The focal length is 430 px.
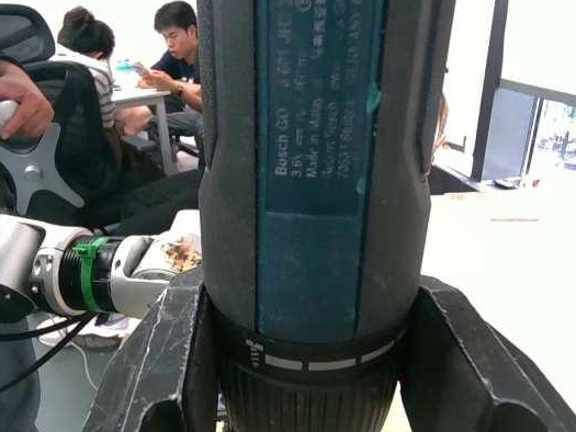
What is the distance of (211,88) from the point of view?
0.205 ft

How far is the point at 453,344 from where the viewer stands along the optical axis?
0.07 metres

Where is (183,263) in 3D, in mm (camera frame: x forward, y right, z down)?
(290, -71, 33)

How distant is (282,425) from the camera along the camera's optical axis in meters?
0.08

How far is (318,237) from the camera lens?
0.202ft

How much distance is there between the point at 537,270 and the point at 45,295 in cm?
44.9

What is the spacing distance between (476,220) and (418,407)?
0.52 metres

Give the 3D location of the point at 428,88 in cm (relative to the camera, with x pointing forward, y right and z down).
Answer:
(6.1, 2.0, -1.8)

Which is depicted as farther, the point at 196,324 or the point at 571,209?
the point at 571,209

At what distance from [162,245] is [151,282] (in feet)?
0.09

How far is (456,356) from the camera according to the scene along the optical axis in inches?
2.50

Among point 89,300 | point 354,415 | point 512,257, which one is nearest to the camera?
point 354,415

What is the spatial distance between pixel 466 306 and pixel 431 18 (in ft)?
0.15

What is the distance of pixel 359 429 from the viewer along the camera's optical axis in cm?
8.0

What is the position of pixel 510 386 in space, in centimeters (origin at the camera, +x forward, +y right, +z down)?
(5.9, 3.1, 2.4)

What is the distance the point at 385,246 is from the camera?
64 millimetres

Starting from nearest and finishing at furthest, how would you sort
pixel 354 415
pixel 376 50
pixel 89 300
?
pixel 376 50, pixel 354 415, pixel 89 300

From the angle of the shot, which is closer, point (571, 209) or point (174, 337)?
point (174, 337)

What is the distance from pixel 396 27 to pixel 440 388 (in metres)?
0.05

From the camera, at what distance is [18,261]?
308 millimetres

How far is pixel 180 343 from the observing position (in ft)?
0.20

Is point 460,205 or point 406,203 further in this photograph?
point 460,205

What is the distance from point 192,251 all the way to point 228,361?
23.0cm
